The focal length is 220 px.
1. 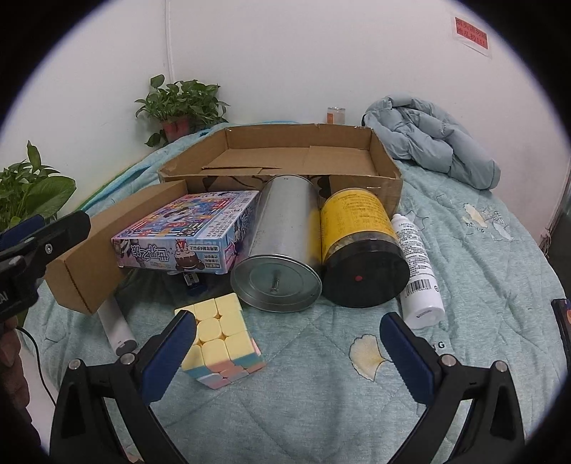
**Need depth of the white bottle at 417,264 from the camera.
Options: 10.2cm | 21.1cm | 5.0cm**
21.1cm

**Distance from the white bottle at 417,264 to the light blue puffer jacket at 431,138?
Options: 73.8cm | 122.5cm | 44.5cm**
44.5cm

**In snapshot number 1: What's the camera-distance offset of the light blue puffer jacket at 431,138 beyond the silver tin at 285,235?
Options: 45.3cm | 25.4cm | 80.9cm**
25.4cm

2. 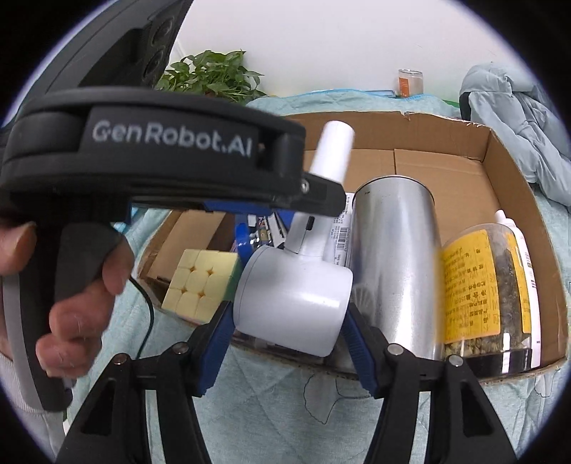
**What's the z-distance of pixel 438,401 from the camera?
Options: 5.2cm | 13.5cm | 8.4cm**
5.2cm

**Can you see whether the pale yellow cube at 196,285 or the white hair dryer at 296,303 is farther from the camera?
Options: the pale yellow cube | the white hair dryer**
the pale yellow cube

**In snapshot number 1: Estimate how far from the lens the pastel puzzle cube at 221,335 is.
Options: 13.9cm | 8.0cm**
13.9cm

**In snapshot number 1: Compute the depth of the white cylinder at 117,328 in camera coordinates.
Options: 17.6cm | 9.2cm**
17.6cm

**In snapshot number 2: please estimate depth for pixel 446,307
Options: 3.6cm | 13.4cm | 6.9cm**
13.4cm

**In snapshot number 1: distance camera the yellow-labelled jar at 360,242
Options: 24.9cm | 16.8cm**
16.8cm

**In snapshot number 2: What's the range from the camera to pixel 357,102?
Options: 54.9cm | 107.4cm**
54.9cm

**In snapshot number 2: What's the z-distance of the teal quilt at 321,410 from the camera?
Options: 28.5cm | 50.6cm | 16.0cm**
16.0cm

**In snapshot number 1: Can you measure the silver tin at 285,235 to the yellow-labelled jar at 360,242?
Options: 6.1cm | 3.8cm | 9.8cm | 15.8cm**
6.1cm

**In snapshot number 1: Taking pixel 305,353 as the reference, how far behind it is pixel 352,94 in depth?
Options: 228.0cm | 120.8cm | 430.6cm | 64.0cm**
64.0cm

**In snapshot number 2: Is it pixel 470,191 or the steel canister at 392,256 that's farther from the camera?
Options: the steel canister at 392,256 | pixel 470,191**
pixel 470,191

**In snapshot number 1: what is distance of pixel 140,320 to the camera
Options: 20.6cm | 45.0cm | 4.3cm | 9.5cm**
20.6cm

